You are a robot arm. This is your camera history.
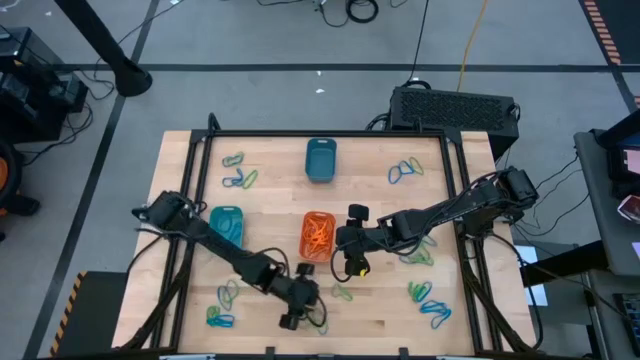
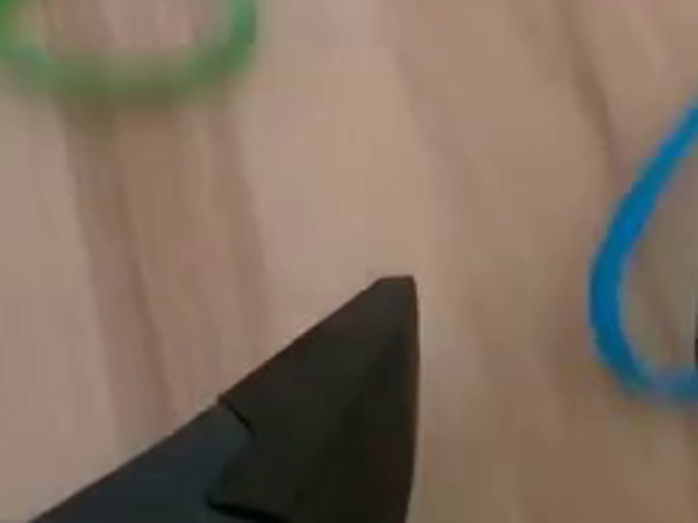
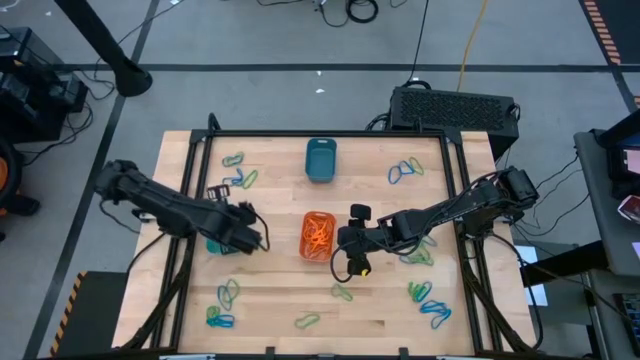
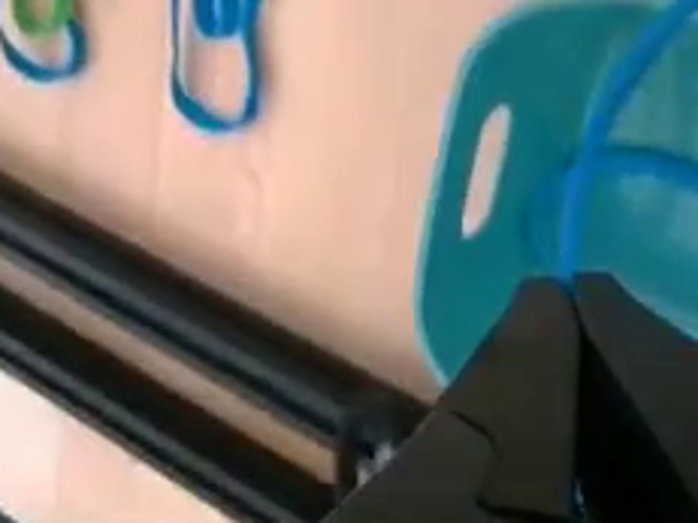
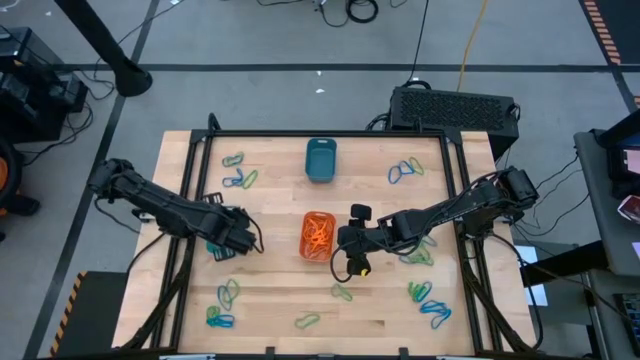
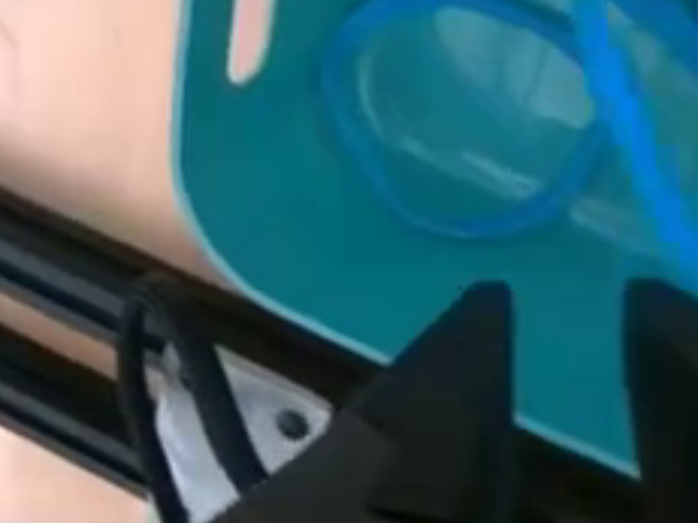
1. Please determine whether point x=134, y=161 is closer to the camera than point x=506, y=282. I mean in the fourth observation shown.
No.
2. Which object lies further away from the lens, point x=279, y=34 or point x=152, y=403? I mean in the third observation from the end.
Point x=152, y=403.
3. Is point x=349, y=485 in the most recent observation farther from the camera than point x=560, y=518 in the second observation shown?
No.
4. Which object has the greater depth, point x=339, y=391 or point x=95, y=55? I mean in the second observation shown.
Point x=95, y=55.
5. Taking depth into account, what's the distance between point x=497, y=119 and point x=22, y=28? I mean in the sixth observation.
13.7 cm.
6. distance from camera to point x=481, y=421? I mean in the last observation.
7.3 cm.
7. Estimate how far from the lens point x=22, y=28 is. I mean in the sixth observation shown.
27.1 cm.
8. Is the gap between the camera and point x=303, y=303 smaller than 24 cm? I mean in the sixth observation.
Yes.
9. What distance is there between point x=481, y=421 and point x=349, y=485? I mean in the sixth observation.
1.4 cm.
